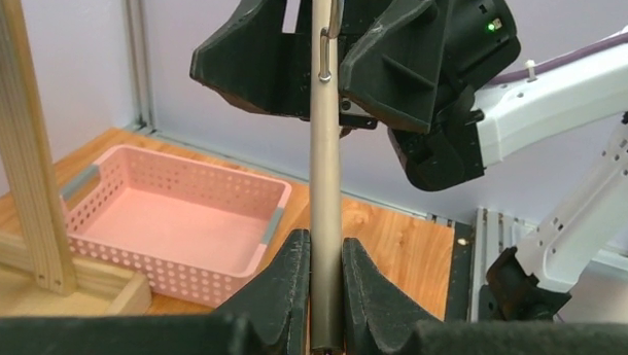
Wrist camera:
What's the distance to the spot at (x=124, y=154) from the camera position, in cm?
Close to 72.8 cm.
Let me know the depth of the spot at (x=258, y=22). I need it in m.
The spot at (x=258, y=22) sits about 0.230 m away.
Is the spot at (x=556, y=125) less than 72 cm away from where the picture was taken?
Yes.
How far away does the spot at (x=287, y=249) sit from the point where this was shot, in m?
I'd estimate 0.123 m.
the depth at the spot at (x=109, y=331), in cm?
About 3.5 cm from the camera.
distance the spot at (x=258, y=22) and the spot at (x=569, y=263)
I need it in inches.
About 16.5 in.
